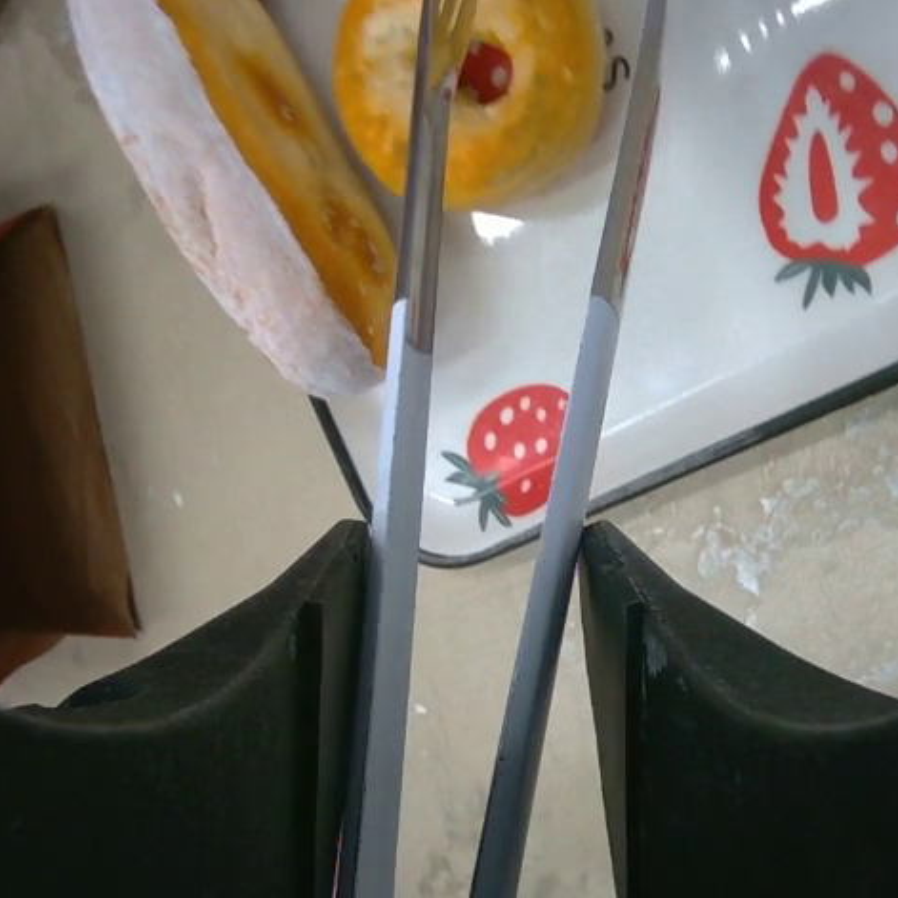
Prompt: To slide the strawberry tray near (881, 201) away from the centre of the photo, which side of it should you push on, right or left?
Response: left

Prompt: Which side should I shove the strawberry tray near (881, 201) from, left or right, so it slides out of the frame across the closer side edge?
Response: left

